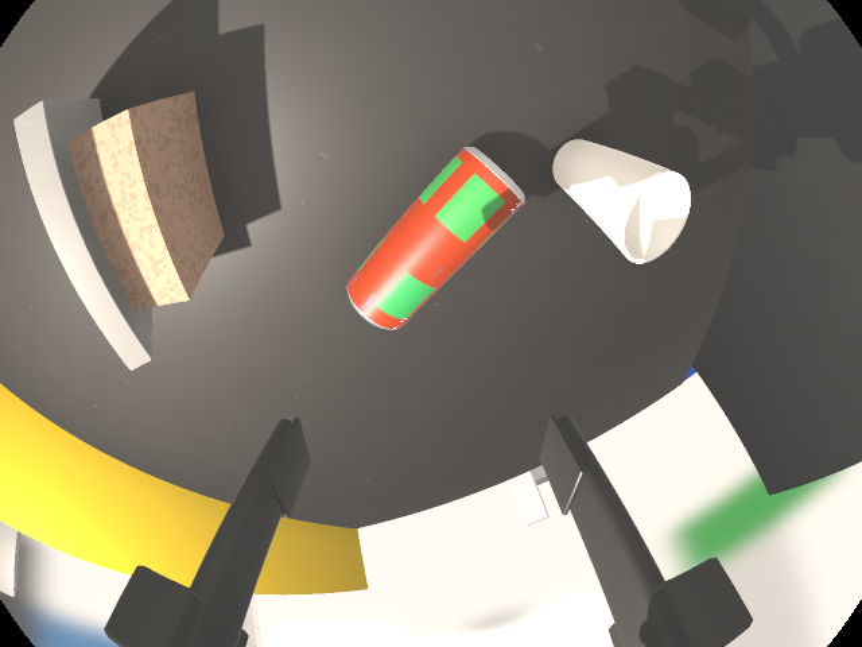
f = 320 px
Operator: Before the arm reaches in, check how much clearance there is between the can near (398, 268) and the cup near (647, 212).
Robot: 1.6 in
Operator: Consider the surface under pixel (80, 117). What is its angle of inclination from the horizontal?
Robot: 65°
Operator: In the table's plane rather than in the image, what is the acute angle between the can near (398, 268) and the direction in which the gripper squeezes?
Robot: 48°
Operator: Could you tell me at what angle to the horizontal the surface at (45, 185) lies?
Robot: 25°
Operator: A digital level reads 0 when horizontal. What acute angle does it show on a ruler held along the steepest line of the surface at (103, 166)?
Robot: 0°
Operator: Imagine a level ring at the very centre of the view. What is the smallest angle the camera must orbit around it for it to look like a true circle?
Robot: 46°
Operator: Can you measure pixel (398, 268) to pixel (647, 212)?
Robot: 7.2 in
